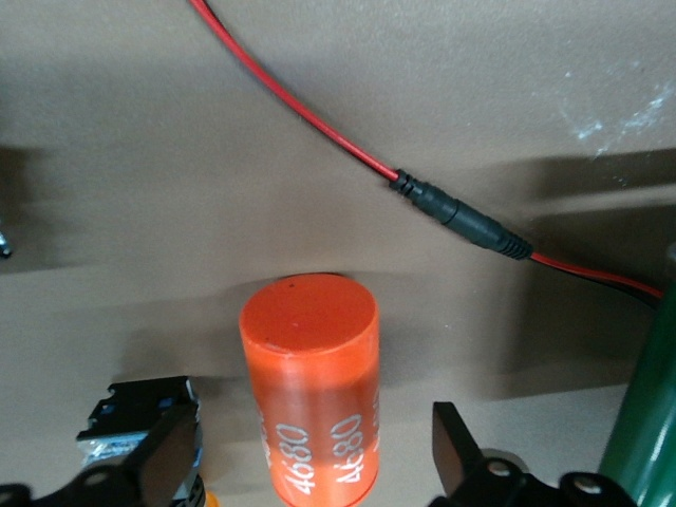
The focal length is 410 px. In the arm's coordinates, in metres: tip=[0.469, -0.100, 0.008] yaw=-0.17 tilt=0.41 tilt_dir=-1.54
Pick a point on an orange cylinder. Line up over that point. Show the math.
Orange cylinder: at (312, 391)
Going straight down, the gripper lands at: (315, 412)
Offset right in the picture ≈ -0.001 m
Offset up in the picture ≈ 0.038 m
Picture right, in the arm's axes = (cos(yaw), sin(yaw)) = (cos(-0.17), sin(-0.17)) = (0.986, -0.169)
Picture up, in the arm's axes = (-sin(yaw), cos(yaw)) = (0.169, 0.986)
Move = offset right · picture right + offset up · picture up = -0.001 · (0.986, -0.169) + 0.038 · (0.169, 0.986) = (0.005, 0.038) m
Goal = tip + move = (0.469, -0.100) + (0.005, 0.038) = (0.474, -0.062) m
Length of the move = √(0.005² + 0.038²) = 0.038 m
Lined up before the move (within 0.02 m)? 0.038 ≥ 0.02, so no
